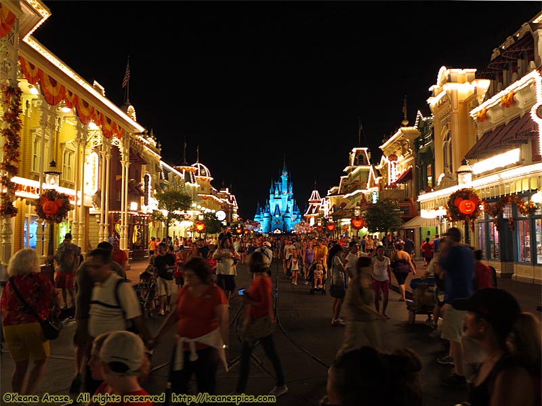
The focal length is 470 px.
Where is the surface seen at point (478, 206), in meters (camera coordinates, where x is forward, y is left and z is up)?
(15.04, -6.66, -0.10)

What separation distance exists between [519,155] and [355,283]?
1499 cm

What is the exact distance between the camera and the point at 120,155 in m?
31.2

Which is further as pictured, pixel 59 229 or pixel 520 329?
pixel 59 229

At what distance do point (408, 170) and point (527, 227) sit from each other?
63.0 feet

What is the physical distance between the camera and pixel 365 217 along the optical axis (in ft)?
110

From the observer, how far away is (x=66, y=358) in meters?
7.57

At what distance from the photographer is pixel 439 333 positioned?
8234mm

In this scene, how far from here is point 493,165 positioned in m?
20.4

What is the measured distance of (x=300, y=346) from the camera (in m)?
8.38

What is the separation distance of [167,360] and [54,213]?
8278 mm

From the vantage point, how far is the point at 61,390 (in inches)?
233

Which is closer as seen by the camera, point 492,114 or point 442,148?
point 492,114

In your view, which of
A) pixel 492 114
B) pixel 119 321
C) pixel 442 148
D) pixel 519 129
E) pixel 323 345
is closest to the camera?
pixel 119 321

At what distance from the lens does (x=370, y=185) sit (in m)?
55.7

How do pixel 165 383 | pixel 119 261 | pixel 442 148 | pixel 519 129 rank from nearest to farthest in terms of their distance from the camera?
1. pixel 165 383
2. pixel 119 261
3. pixel 519 129
4. pixel 442 148

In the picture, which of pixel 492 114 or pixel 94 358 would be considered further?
pixel 492 114

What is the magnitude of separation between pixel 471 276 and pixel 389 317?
18.3ft

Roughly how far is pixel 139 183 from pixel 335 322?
28.1 m

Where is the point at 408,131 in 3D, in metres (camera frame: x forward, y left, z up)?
(37.41, -11.00, 5.70)

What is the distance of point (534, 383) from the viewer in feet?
7.70

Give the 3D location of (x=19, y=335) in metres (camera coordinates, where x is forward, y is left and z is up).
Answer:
(5.12, 2.75, -1.45)

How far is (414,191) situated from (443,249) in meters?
31.1
